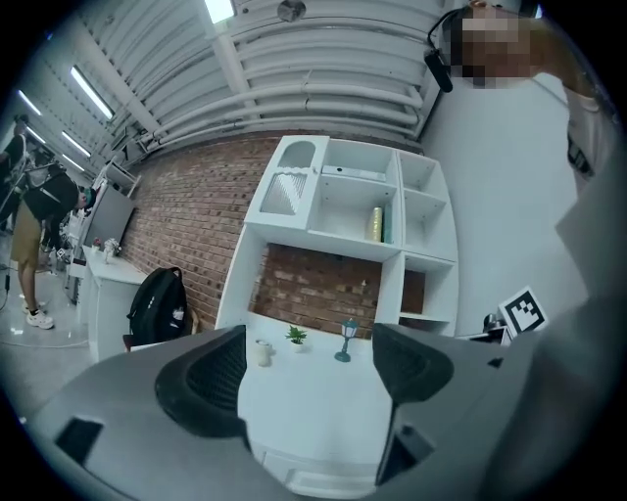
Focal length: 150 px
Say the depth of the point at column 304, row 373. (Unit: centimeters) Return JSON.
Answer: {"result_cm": 43.0}
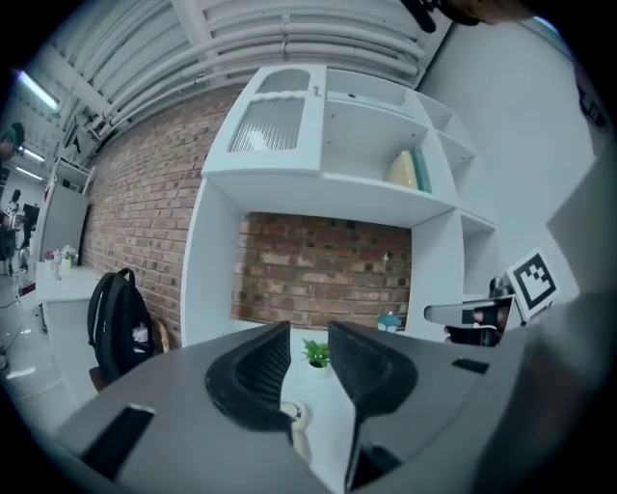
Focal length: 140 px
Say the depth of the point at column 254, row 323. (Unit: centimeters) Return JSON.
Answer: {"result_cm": 50.5}
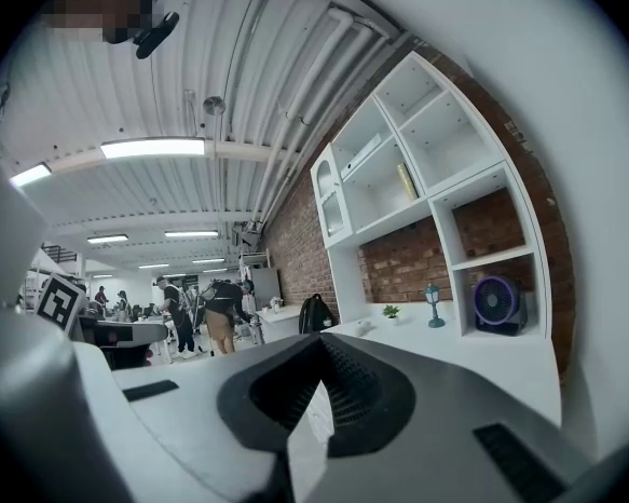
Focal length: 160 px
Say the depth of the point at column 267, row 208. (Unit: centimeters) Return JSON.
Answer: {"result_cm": 306.7}
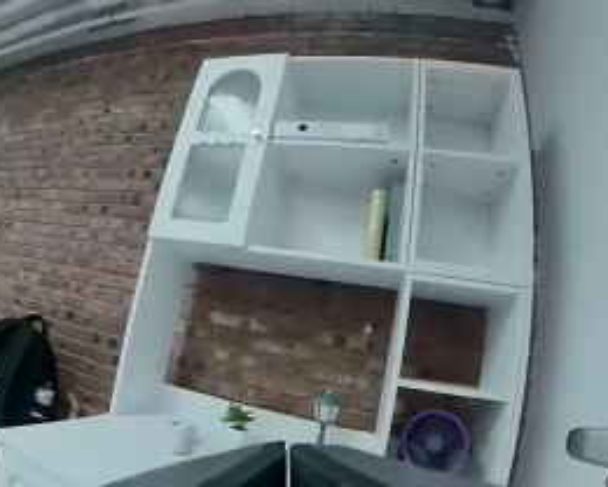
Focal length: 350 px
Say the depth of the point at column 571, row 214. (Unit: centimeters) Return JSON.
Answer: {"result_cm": 92.8}
